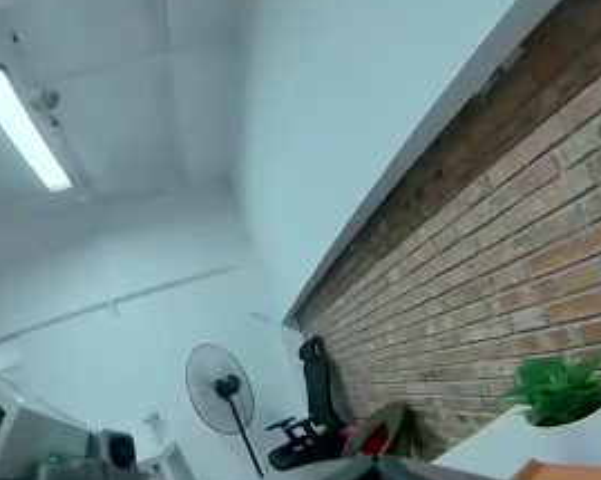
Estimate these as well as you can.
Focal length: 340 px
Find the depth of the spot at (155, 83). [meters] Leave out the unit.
2.46
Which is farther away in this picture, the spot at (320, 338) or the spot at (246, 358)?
spot at (246, 358)
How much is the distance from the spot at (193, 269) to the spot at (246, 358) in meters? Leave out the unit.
1.02
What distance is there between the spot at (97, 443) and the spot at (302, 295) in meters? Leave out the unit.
2.18
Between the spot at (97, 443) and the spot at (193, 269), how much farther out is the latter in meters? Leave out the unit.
3.20
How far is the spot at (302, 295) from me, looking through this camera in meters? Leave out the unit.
2.31
